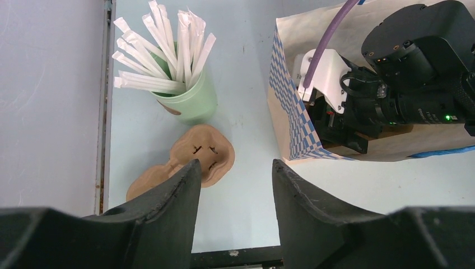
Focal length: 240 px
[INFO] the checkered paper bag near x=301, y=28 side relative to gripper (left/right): right
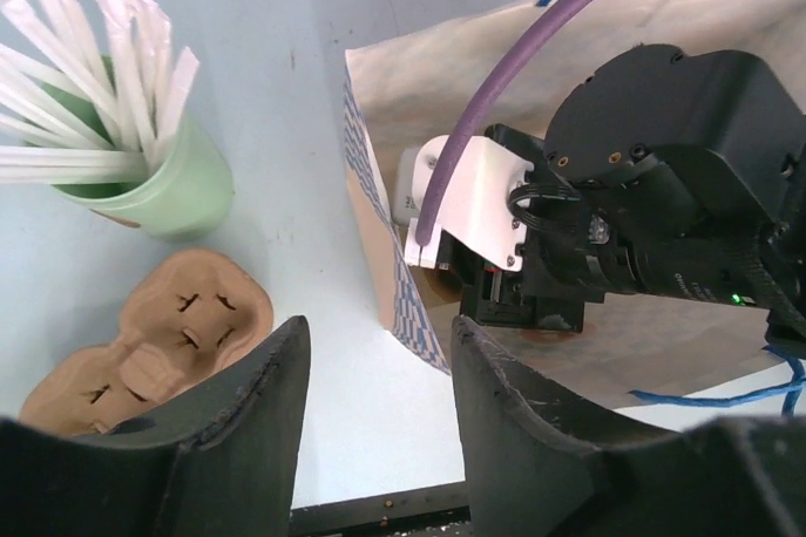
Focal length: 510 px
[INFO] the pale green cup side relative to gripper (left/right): left
